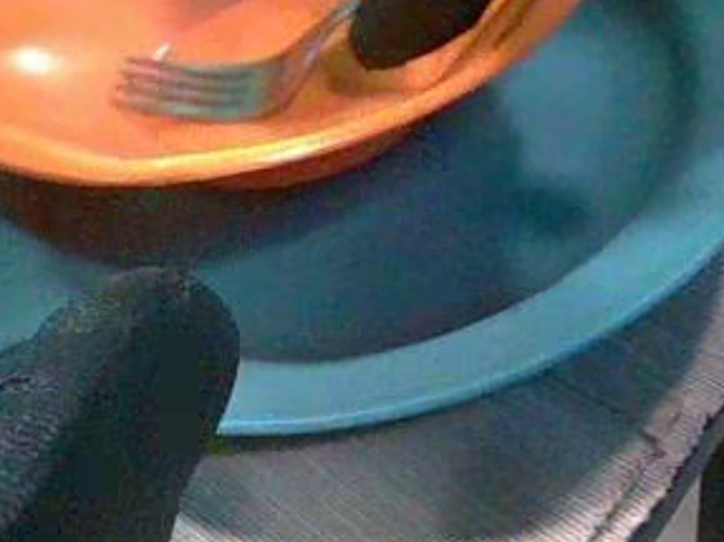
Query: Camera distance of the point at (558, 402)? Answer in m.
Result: 0.222 m.
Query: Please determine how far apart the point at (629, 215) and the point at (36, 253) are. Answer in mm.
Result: 144 mm.
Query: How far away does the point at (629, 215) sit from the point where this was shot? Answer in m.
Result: 0.235 m.
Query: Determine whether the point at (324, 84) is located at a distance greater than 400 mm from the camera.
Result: No.
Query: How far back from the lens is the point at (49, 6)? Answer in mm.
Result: 304 mm.
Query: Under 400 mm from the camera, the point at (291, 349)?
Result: Yes.
